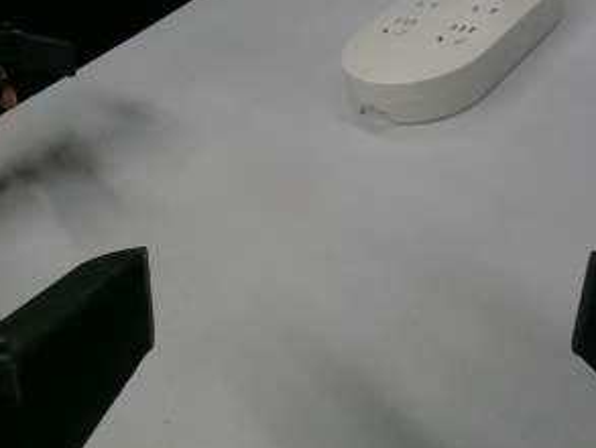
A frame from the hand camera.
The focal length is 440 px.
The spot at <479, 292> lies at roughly 185 millimeters from the camera.
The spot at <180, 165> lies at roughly 326 millimeters from the camera.
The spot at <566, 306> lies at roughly 168 millimeters from the camera.
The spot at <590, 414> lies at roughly 142 millimeters from the camera.
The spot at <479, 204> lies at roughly 214 millimeters from the camera.
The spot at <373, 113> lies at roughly 284 millimeters from the camera.
